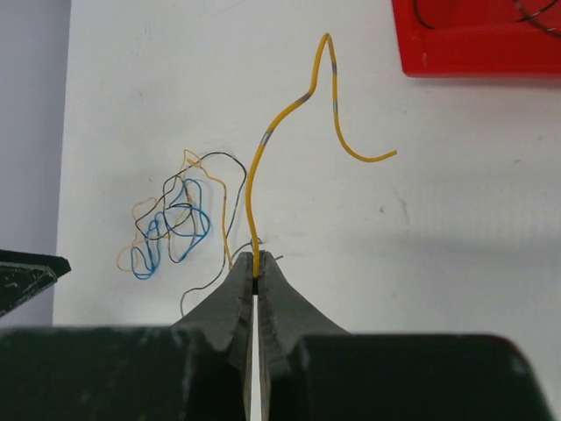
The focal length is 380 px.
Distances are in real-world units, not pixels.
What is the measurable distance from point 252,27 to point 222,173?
0.475ft

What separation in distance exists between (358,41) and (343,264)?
17.1cm

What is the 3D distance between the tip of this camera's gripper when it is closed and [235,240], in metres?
0.218

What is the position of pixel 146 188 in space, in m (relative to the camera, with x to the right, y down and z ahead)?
(-0.169, -0.028, 0.468)

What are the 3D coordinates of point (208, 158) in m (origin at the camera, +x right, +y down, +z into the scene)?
(-0.077, -0.055, 0.397)

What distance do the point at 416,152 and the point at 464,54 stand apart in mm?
69

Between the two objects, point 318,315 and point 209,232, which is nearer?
point 318,315

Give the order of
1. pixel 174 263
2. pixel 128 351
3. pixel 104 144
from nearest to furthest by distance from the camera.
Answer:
pixel 128 351, pixel 174 263, pixel 104 144

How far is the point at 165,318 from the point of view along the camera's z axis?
1.406 ft

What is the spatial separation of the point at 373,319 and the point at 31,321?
2.199ft

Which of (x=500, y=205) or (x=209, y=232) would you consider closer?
(x=500, y=205)

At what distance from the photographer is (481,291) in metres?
0.232

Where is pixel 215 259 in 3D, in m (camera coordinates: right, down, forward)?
(-0.067, 0.049, 0.381)

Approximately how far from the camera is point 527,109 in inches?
8.83

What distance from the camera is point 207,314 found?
83 millimetres

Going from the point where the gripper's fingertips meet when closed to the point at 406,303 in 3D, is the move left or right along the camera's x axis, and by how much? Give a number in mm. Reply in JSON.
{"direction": "right", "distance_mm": 94}

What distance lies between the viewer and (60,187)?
71.5cm

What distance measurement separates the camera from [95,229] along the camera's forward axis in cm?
55.1

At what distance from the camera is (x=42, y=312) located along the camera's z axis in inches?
26.66

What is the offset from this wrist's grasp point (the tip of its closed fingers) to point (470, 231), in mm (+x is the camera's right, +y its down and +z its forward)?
(126, -6, 90)

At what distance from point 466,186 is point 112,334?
0.812ft

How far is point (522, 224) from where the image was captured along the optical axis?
0.728 feet

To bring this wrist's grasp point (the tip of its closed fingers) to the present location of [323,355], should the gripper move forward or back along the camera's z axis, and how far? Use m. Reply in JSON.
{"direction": "back", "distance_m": 0.117}

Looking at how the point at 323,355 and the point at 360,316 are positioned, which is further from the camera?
the point at 360,316

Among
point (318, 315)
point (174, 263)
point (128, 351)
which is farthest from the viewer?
point (174, 263)

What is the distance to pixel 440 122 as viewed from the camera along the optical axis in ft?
0.832

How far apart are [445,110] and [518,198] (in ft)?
0.233
